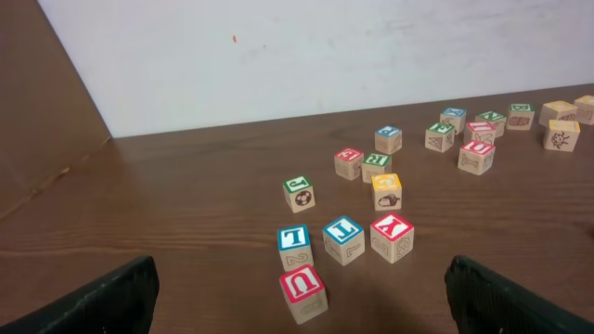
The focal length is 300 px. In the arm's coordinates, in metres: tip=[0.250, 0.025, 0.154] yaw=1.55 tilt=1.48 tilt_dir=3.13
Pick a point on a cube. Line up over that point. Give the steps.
Cube: at (343, 235)
Spot straight below the gripper: below the image
Error right in the image ~ 0.024 m
Error up in the image ~ 0.147 m
Image right, in the arm's axes = (cos(yaw), sin(yaw)) = (cos(1.55), sin(1.55)) = (0.021, 1.000)
Image up, in the arm's axes = (-sin(yaw), cos(yaw)) = (-1.000, 0.021)
Move = error right * image right + error up * image up = 0.024 * (0.021, 1.000) + 0.147 * (-1.000, 0.021) = (-0.146, 0.027) m
Goal = tip + move = (0.250, 0.025) + (-0.146, 0.027) = (0.104, 0.052) m
Length of the move = sqrt((-0.146)**2 + 0.027**2) = 0.148 m
Already lined up (within 0.02 m)? 0.148 >= 0.02, so no
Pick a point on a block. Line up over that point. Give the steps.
Block: at (393, 230)
Spot straight below the gripper: below the image
Error right in the image ~ 0.070 m
Error up in the image ~ 0.144 m
Image right, in the arm's axes = (cos(yaw), sin(yaw)) = (cos(1.55), sin(1.55)) = (0.021, 1.000)
Image up, in the arm's axes = (-sin(yaw), cos(yaw)) = (-1.000, 0.021)
Move = error right * image right + error up * image up = 0.070 * (0.021, 1.000) + 0.144 * (-1.000, 0.021) = (-0.143, 0.073) m
Goal = tip + move = (0.250, 0.025) + (-0.143, 0.073) = (0.107, 0.098) m
Length of the move = sqrt((-0.143)**2 + 0.073**2) = 0.161 m
Already lined up (within 0.02 m)? 0.161 >= 0.02, so no
